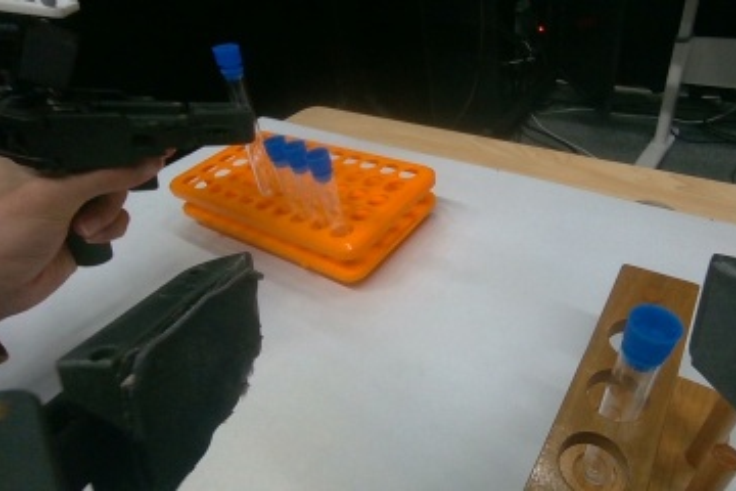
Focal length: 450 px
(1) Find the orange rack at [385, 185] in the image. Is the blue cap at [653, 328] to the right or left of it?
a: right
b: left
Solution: a
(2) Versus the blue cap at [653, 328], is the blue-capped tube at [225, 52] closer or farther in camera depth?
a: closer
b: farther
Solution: b
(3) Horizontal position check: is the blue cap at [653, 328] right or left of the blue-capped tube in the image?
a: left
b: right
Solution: b
